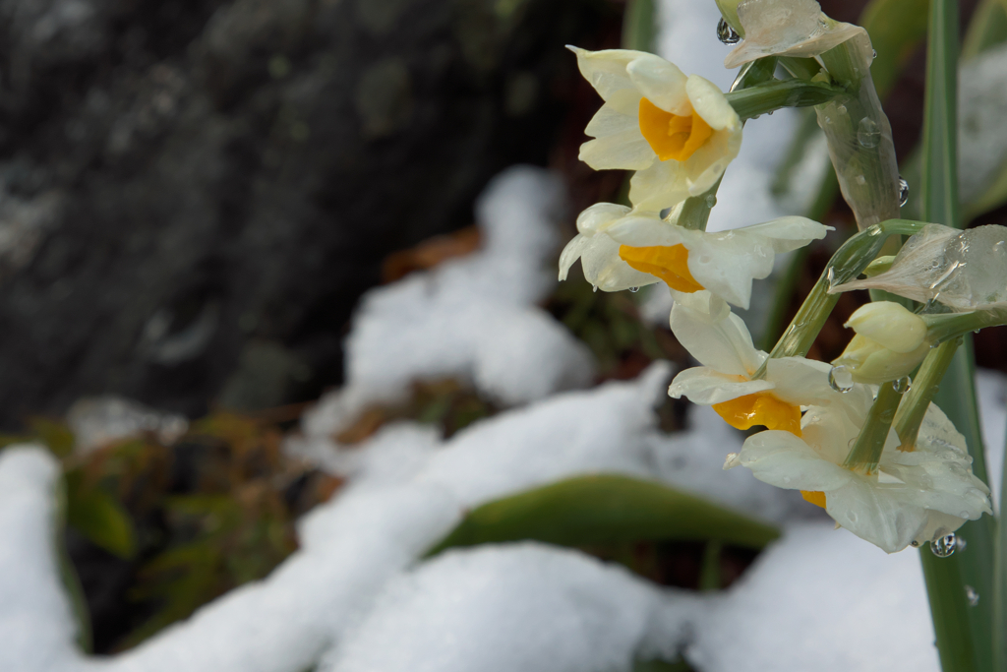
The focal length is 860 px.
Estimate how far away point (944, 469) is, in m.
0.109
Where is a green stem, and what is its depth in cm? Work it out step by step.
Pixel: (831, 278)
Edges: (756, 377), (893, 219)
Size in pixels = √((893 - 756)² + (377 - 219)²) = 209 px
Real size ≈ 2.5 cm
Depth = focal length · real size / size in pixels = 860 · 2.5 / 209 = 10.3 cm
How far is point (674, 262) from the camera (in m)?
0.106
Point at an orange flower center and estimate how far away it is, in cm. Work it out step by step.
Pixel: (760, 412)
Edges: (713, 406), (799, 418)
Size in pixels = √((799 - 713)² + (418 - 406)²) = 87 px
Real size ≈ 1.1 cm
Depth = focal length · real size / size in pixels = 860 · 1.1 / 87 = 10.9 cm
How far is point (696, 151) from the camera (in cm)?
10.4
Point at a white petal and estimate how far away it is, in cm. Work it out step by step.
Pixel: (791, 463)
Edges: (742, 447), (847, 483)
Size in pixels = √((847 - 742)² + (483 - 447)²) = 111 px
Real size ≈ 1.4 cm
Depth = focal length · real size / size in pixels = 860 · 1.4 / 111 = 10.8 cm
